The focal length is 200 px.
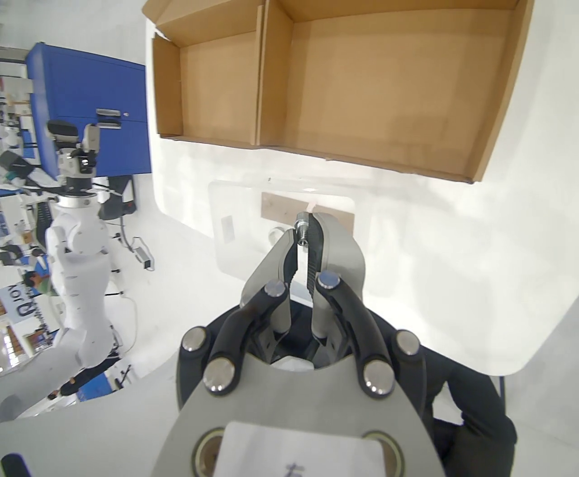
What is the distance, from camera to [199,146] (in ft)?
1.788

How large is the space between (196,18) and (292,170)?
0.330 m

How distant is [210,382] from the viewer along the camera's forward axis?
0.054 meters

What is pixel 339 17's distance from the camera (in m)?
0.314

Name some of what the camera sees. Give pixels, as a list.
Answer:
- small metal screw (300, 224)

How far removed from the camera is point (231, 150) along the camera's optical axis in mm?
492

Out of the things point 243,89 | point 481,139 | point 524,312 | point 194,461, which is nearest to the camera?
point 194,461

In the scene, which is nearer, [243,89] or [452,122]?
[452,122]

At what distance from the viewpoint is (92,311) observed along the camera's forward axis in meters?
0.486

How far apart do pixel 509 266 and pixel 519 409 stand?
1009 millimetres

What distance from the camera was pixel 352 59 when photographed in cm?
31.6

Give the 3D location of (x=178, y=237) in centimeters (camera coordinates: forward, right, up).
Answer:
(183.0, -116.8, -13.4)

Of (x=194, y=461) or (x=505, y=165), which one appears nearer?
(x=194, y=461)

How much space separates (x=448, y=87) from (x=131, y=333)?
389.4 cm

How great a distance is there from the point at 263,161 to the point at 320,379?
451mm

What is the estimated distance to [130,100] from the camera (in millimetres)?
1070

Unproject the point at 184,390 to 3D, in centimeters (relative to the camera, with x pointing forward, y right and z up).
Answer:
(5.9, -3.6, -4.9)

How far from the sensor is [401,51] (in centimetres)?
28.4
